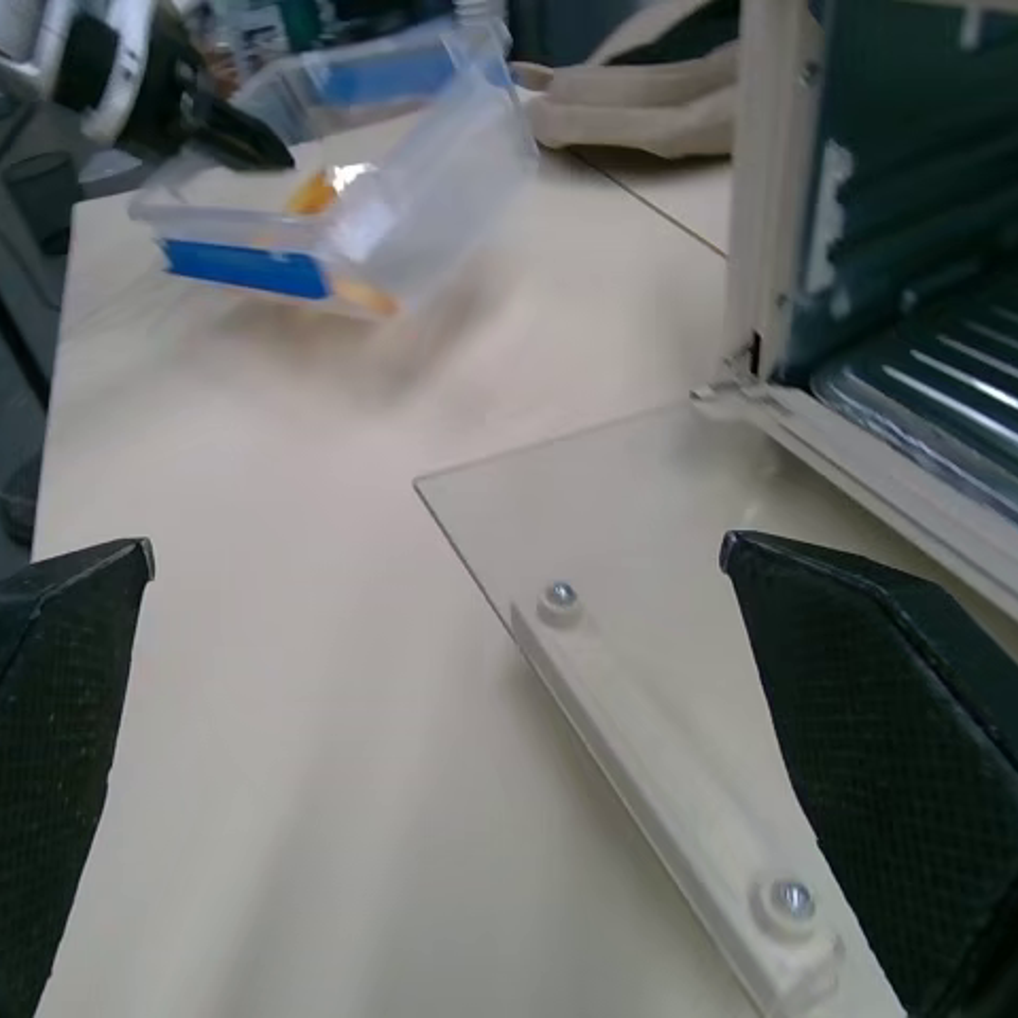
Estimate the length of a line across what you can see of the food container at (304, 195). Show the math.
Real size ≈ 20.1 cm
Endpoints: (155, 233), (532, 139)
Apparent size = sqrt((532 - 155)^2 + (233 - 139)^2) = 389 px
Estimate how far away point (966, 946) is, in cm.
6.2
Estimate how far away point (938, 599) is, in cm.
7.3
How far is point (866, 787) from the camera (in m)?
0.074
